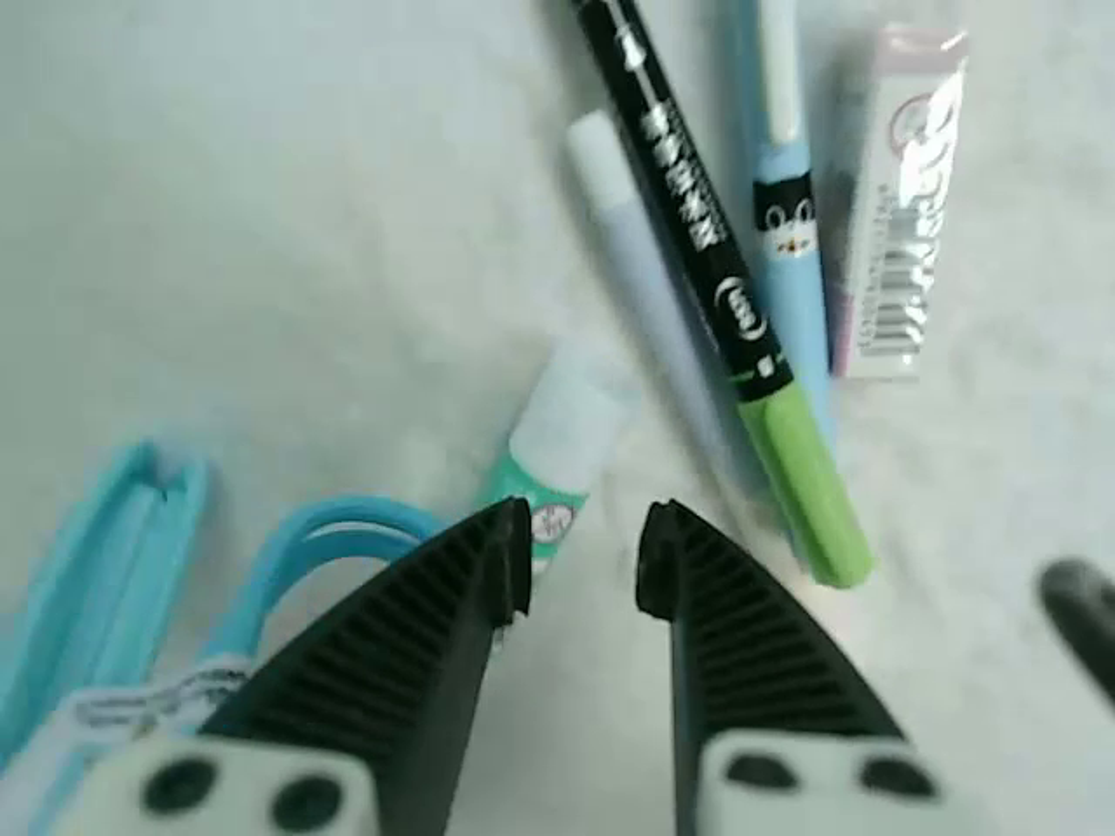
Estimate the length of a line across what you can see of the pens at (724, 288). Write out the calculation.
True size ≈ 1.2 cm
Endpoints: (695, 301), (750, 277)
Size in the image = √((750 − 695)² + (301 − 277)²) = 60 px
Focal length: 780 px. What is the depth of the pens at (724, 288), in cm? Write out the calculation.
Depth = focal length × true size / size in the image = 780 × 1.2 / 60 = 15.6 cm
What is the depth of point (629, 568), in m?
0.195
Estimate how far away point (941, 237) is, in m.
0.161
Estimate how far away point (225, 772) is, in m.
0.073
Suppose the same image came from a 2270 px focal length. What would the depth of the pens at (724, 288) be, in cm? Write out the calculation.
Depth = focal length × true size / size in the image = 2270 × 1.2 / 60 = 45.4 cm
